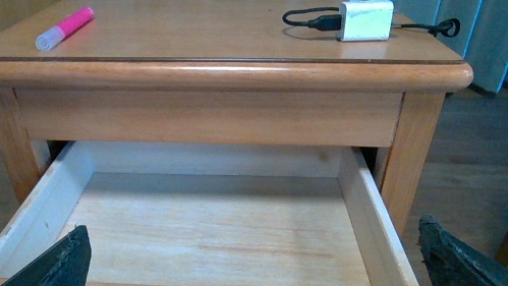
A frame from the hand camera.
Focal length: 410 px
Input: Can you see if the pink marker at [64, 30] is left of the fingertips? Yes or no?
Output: yes
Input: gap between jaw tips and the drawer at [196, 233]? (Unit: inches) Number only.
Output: 14
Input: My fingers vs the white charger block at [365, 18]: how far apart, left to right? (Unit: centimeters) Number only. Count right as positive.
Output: 13
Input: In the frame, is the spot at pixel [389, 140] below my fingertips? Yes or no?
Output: no
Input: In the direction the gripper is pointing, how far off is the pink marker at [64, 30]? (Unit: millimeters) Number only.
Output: 352
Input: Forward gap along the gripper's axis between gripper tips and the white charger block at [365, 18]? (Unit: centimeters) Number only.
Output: 32
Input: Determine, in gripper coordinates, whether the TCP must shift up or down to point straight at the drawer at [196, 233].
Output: down
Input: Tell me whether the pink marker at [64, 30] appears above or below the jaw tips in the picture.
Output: above
